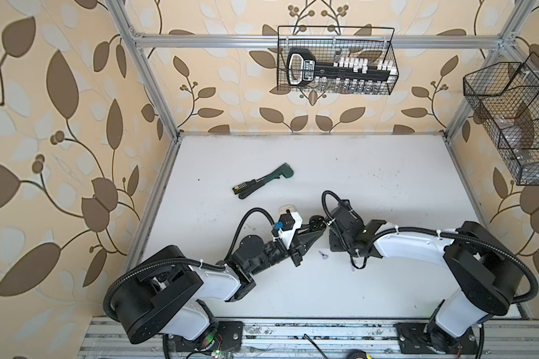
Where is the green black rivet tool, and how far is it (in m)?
(285, 171), 1.087 m
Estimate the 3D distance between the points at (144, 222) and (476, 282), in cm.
99.7
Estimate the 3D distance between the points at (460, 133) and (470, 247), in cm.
84.2
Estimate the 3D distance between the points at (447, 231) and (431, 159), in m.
0.69
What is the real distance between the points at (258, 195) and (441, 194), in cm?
66.1
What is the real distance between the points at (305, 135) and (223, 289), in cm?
78.9
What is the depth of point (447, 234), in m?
0.52
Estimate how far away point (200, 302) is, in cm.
67.8
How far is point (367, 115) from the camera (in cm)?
118.8
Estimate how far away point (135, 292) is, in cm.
45.0
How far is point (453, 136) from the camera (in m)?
1.23
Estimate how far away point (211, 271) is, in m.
0.56
